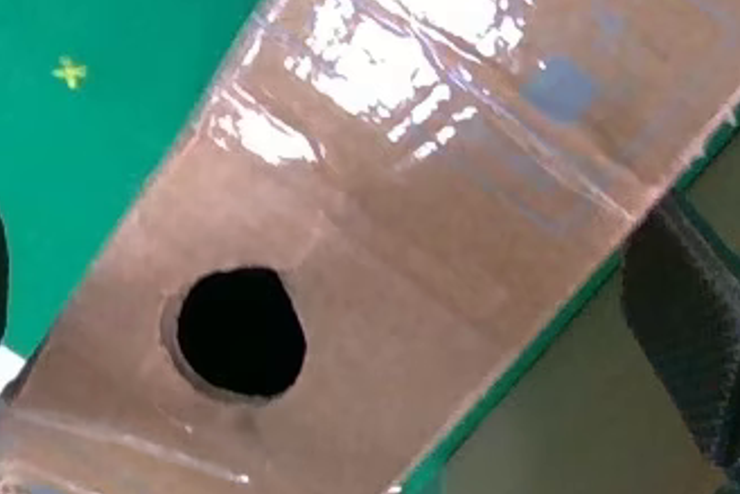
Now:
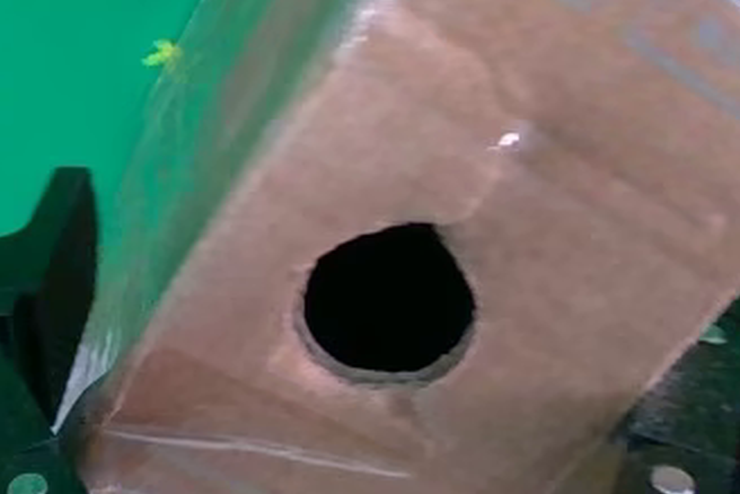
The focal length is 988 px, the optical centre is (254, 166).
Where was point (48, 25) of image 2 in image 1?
[112, 140]
